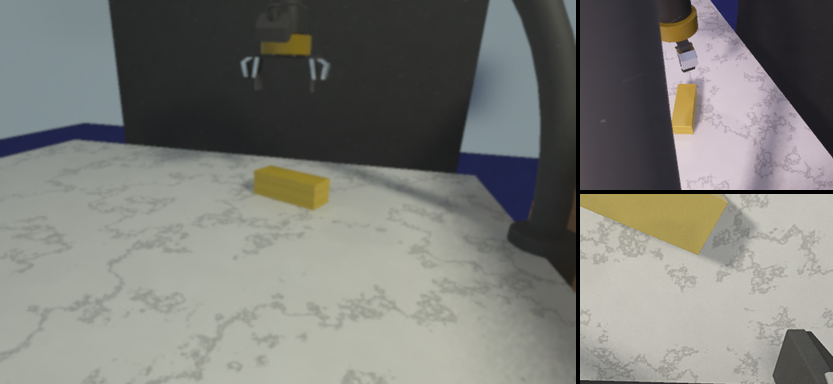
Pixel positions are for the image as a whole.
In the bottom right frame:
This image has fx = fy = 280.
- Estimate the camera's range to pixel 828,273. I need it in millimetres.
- Depth: 333 millimetres.
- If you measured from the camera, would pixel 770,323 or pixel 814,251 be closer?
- That's pixel 814,251.
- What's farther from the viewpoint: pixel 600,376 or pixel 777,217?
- Pixel 600,376 is further away.
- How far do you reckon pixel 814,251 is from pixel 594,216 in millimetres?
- 228 millimetres or so.
